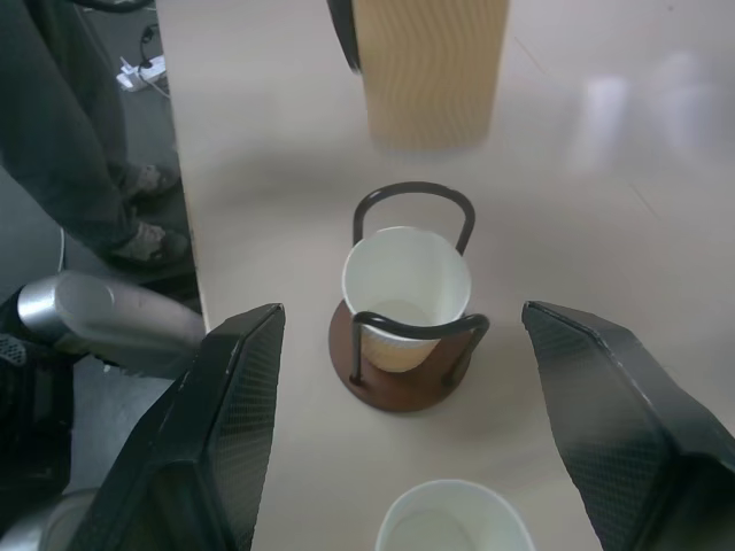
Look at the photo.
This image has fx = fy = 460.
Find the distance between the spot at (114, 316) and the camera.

45.9 centimetres

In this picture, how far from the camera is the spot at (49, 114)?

82.0 centimetres

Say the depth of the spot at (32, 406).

38.6 centimetres

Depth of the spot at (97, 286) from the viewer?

45.8 centimetres

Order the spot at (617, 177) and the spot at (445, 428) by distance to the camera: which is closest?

the spot at (445, 428)

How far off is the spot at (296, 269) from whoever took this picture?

36.7 centimetres

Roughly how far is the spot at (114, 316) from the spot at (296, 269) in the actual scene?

22.5 centimetres

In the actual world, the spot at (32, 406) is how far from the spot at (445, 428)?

34.9 centimetres

